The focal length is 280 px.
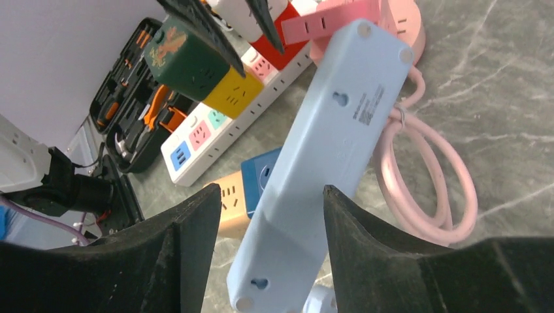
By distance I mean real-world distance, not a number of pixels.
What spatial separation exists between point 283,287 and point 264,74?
10.58 inches

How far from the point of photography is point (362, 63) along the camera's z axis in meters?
0.148

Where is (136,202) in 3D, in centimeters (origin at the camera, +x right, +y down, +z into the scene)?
(-24.9, 8.1, 48.4)

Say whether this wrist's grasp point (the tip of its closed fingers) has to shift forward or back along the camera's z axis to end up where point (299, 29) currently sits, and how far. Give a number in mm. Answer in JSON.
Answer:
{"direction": "forward", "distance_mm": 53}

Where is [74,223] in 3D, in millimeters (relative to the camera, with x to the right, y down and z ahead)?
(-403, 134, 545)

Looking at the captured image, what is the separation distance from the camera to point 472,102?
246mm

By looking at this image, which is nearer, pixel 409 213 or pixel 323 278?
pixel 409 213

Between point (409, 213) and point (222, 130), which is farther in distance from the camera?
point (222, 130)

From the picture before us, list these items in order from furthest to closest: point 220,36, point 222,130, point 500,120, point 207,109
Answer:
1. point 207,109
2. point 222,130
3. point 500,120
4. point 220,36

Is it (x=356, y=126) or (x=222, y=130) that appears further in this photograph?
(x=222, y=130)

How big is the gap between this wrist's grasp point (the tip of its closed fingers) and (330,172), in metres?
0.033

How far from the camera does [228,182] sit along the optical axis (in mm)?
295

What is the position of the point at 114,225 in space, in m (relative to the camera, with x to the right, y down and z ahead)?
(-0.284, 0.120, 0.475)

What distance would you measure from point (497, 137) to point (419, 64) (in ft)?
0.331

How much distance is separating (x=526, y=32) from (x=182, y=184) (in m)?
0.410

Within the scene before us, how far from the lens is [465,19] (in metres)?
0.271

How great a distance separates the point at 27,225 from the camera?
0.705m

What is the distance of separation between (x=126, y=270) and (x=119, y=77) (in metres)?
0.672

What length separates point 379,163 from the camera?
16.7 centimetres

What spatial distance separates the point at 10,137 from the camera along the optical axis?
1.136 feet

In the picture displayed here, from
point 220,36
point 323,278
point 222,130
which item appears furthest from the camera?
point 222,130

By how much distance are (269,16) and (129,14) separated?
0.624m

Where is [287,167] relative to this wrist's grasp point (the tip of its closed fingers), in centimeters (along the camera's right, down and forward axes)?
(0.8, -1.2, 0.1)

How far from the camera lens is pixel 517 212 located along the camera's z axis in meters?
0.208

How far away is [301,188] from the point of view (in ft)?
0.485

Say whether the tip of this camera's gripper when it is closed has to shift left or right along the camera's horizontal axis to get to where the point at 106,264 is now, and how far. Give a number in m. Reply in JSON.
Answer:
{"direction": "left", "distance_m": 0.027}

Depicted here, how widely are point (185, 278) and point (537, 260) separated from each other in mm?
93
